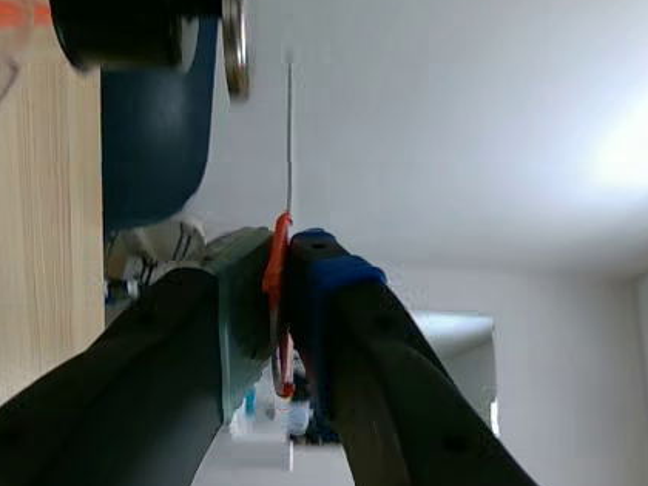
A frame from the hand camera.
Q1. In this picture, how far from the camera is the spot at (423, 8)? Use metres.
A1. Roughly 1.21 meters.

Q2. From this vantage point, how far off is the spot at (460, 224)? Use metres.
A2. Roughly 2.21 meters.

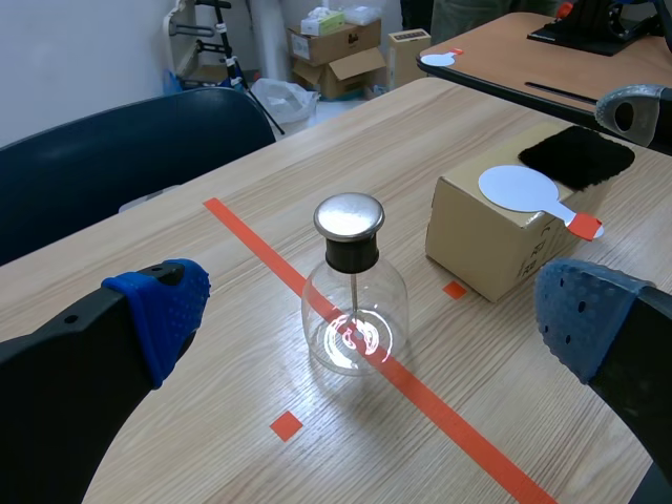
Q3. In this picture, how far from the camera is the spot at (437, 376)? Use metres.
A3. Roughly 0.36 meters.

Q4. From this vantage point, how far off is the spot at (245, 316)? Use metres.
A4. Roughly 0.41 meters.

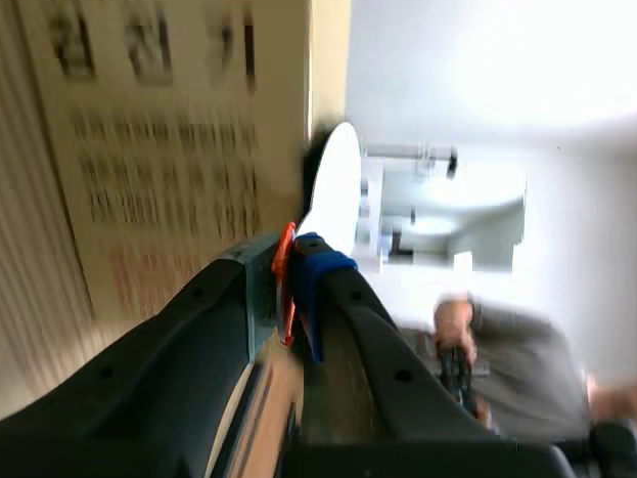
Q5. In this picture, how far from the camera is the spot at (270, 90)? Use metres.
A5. Roughly 0.13 meters.

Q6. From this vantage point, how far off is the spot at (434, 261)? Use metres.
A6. Roughly 2.49 meters.

